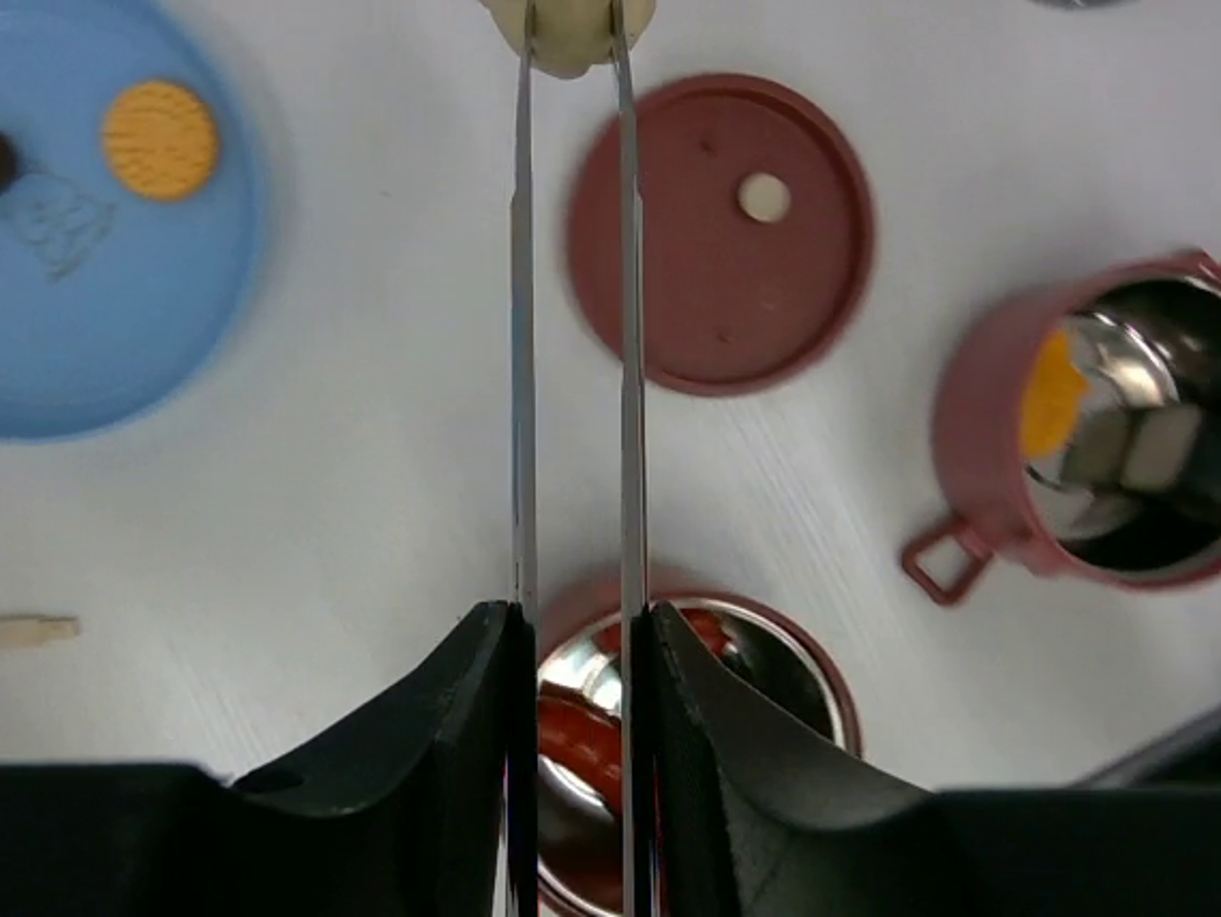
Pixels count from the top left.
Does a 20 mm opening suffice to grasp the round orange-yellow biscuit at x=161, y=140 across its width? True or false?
False
